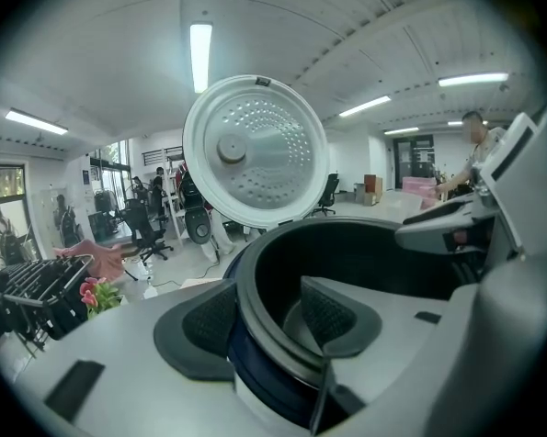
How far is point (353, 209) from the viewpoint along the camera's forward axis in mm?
3802

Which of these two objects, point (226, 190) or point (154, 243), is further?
point (154, 243)

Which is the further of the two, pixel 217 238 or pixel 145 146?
pixel 145 146

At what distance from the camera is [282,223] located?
231mm

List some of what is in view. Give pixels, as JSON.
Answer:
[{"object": "inner pot", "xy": [363, 258]}]

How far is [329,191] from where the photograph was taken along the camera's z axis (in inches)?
132.33

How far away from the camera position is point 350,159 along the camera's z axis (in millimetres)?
4446

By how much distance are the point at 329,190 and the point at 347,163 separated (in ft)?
7.29

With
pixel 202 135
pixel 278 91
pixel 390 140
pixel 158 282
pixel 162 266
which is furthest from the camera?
pixel 390 140

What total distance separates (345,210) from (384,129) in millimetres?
3899

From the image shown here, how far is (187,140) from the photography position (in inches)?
5.73

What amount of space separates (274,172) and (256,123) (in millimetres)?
88

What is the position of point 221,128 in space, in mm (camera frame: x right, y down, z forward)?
(-77, -132, 174)

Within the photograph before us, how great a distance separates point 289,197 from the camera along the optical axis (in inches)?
9.89

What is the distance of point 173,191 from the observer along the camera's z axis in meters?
2.57

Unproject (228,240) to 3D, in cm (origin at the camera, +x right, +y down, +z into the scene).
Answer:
(-71.4, 34.7, 212.7)

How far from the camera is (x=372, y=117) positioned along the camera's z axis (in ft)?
10.63

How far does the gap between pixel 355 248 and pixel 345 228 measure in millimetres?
30
